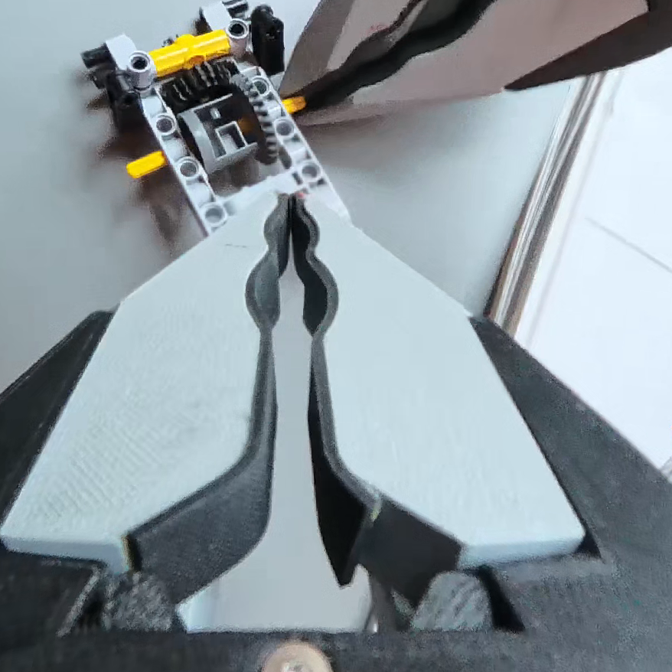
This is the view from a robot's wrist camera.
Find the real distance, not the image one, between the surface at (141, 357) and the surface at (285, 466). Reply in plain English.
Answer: Straight-line distance, the surface at (141, 357) to the surface at (285, 466): 5.0 inches.
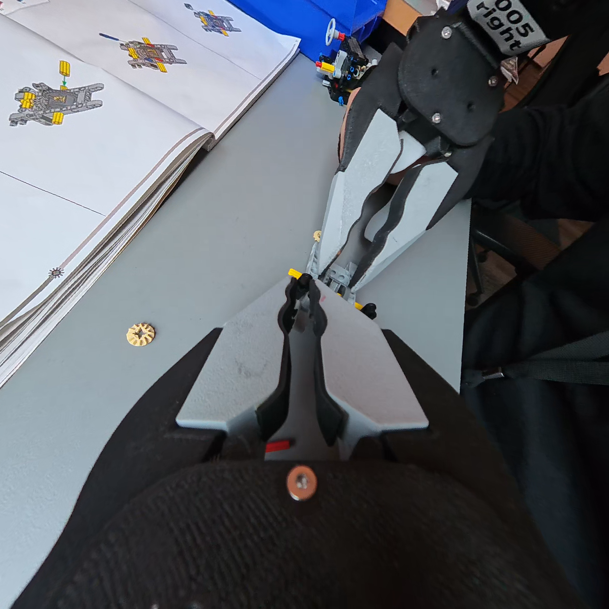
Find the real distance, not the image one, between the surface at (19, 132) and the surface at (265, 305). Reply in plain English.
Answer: Straight-line distance, the surface at (19, 132) to the surface at (265, 305): 7.7 inches.
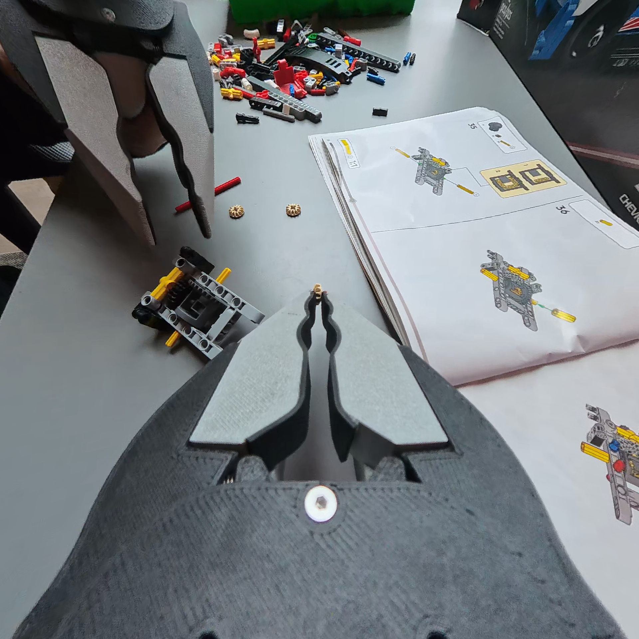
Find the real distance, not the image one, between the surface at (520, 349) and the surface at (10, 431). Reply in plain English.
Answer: Straight-line distance, the surface at (520, 349) to the surface at (10, 431): 11.9 inches.
